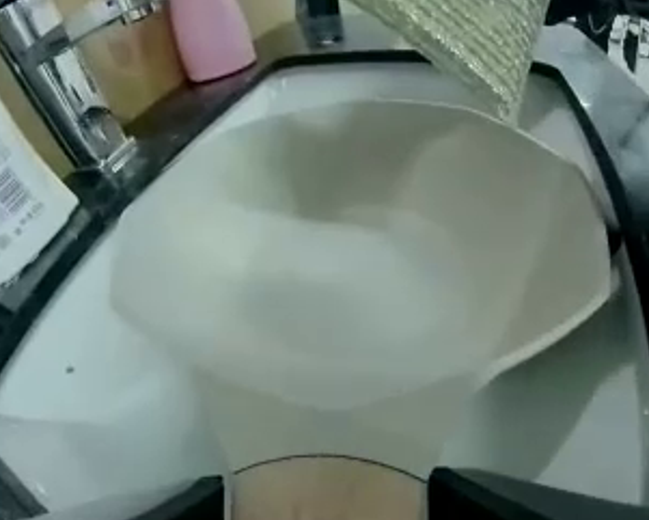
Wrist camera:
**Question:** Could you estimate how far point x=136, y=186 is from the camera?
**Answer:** 0.224 meters

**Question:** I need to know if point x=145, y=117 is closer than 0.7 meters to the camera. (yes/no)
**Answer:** Yes

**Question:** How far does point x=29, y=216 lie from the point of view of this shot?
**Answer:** 0.168 meters

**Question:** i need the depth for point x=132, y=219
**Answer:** 0.216 meters

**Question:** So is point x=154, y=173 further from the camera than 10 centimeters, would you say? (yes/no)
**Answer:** Yes

